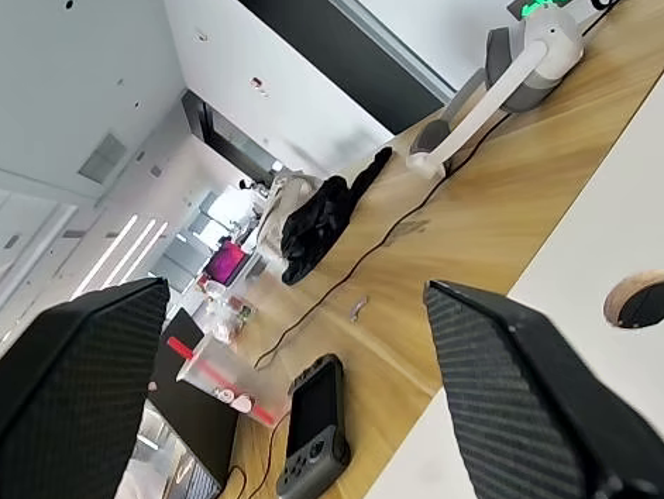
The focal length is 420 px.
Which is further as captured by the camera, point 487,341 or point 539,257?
point 539,257

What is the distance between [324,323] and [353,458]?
14.62 inches

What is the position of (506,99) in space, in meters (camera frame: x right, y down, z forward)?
(0.248, -0.213, 0.637)

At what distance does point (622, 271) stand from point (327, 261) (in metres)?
0.824

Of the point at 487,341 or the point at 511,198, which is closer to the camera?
the point at 487,341

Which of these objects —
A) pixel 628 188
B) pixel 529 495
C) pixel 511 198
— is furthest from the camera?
pixel 511 198

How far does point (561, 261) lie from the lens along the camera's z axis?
38.7 centimetres

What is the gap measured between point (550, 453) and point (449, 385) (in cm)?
3.6

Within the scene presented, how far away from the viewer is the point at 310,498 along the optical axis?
0.438 meters

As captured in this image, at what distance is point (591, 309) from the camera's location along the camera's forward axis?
0.324m

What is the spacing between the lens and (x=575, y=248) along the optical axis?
15.07 inches

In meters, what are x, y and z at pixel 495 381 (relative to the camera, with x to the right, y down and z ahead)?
(0.027, 0.022, 0.070)

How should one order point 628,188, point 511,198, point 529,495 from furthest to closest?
1. point 511,198
2. point 628,188
3. point 529,495

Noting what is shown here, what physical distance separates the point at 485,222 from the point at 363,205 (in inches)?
26.54

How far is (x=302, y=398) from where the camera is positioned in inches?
23.06

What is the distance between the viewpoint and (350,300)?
30.54 inches

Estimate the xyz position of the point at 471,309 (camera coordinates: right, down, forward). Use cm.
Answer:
(2.5, 1.1, 7.9)

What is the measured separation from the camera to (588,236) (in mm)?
381

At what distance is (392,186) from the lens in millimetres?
1064

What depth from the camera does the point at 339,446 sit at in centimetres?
44.0

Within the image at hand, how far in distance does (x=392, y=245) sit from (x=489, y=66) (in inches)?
12.33

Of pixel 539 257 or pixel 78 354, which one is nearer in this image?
pixel 78 354

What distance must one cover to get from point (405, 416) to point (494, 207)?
0.292 m
